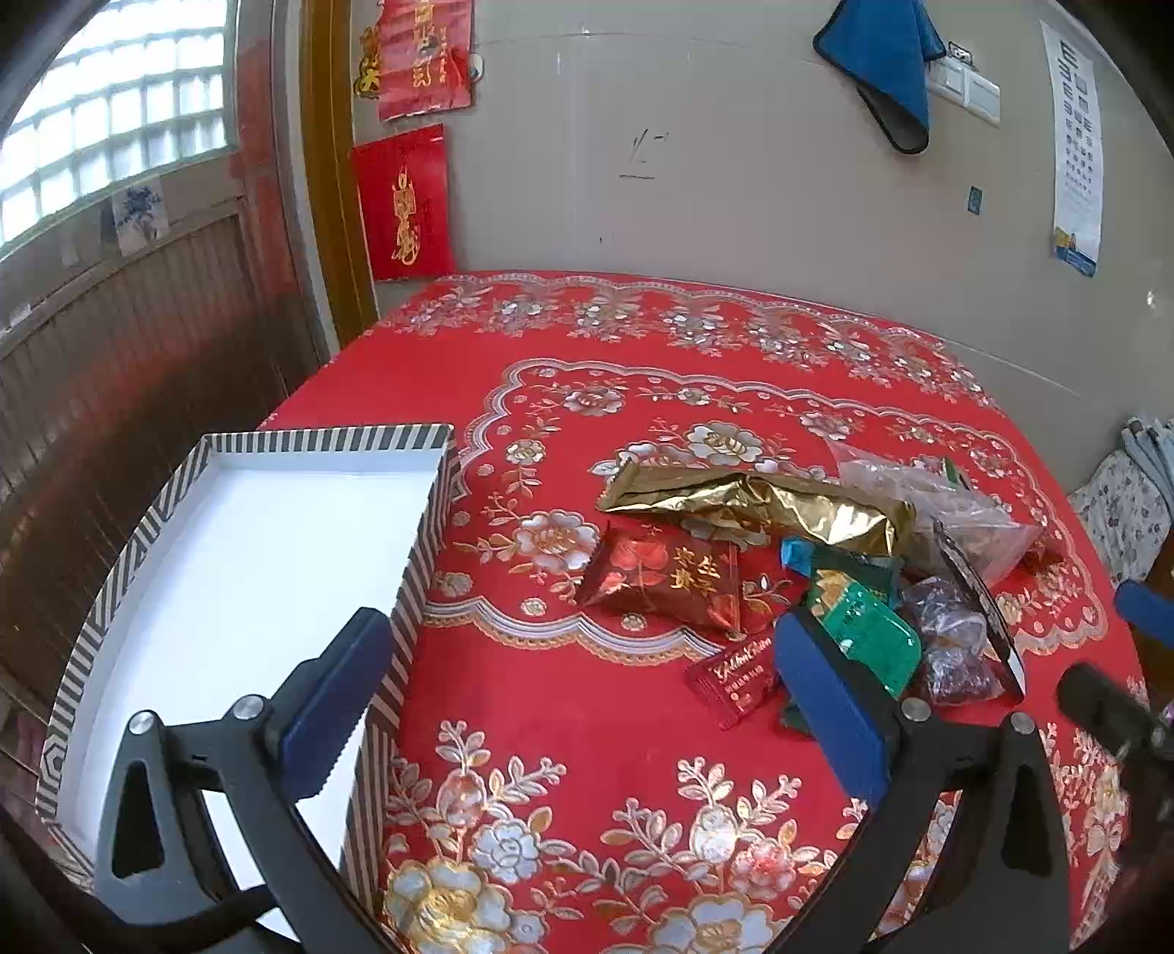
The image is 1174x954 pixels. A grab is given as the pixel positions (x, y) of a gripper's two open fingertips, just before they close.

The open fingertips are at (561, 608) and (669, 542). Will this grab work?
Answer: No

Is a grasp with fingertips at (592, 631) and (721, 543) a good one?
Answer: No

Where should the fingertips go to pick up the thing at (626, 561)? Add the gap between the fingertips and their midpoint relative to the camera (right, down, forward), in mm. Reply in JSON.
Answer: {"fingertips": [[575, 575], [748, 590]], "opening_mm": 90, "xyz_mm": [41, 50, 222]}

